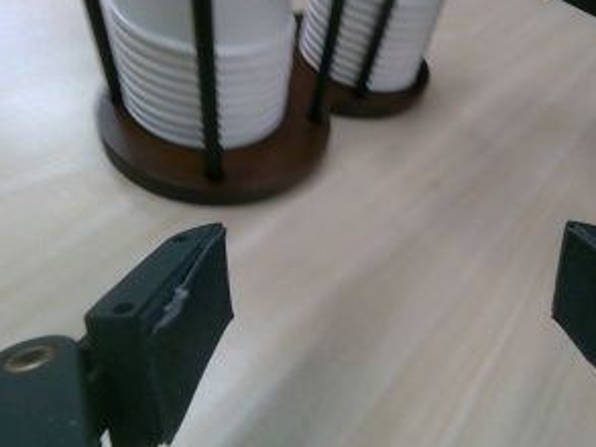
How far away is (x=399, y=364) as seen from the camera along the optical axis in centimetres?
15.5

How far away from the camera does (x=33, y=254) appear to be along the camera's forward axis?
0.164m

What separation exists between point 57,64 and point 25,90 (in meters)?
0.026

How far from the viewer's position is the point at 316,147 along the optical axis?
208 mm

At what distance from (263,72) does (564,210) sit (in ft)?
0.572

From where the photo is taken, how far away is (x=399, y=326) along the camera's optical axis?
6.49 inches

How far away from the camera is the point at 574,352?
0.168 meters

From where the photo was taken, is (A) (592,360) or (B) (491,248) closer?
(A) (592,360)

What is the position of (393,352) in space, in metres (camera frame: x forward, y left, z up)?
(0.157, -0.035, -0.047)

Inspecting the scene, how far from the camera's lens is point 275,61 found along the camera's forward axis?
18.1 cm

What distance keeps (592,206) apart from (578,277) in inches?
7.44

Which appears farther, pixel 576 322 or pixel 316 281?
pixel 316 281

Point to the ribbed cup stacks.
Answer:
(194, 76)

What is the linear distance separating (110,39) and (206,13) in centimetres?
7.8

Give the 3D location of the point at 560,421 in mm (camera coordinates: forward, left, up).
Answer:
(148, -94, -72)

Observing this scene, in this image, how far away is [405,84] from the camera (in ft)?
0.836

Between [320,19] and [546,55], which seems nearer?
[320,19]

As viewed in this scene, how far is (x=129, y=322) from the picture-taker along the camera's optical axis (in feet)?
0.212
